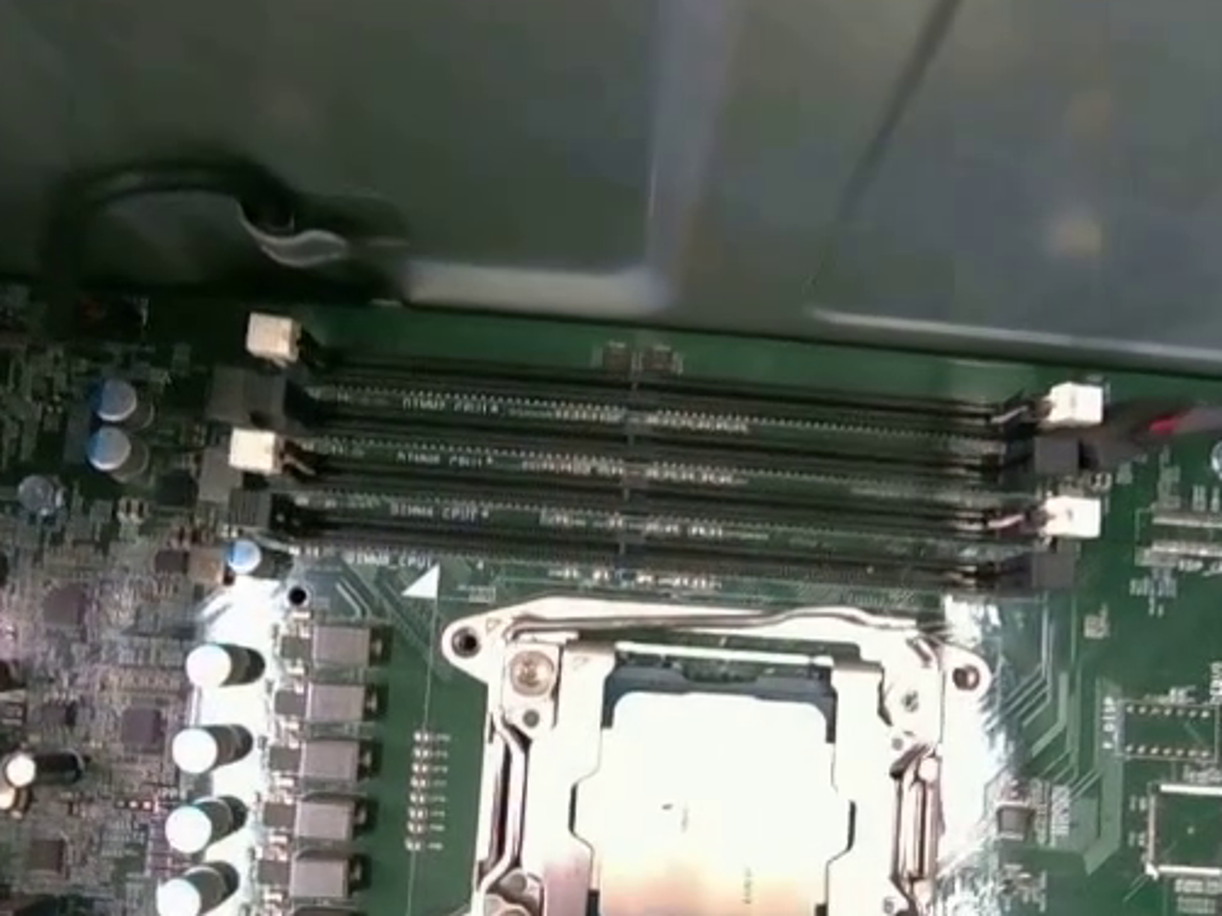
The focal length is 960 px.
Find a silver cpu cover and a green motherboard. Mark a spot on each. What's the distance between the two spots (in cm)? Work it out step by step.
Silver cpu cover: pixel (705, 771), depth: about 17.0 cm
Green motherboard: pixel (1181, 761), depth: about 18.3 cm
Difference in the image plane: about 9.2 cm
Depth difference = 18.3 - 17.0 = 1.3 cm
Total distance = sqrt(difference in the image plane^2 + depth difference^2) = sqrt(9.2^2 + 1.3^2) = 9.3 cm
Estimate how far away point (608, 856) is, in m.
0.169
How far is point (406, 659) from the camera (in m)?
0.178
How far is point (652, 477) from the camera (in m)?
0.182
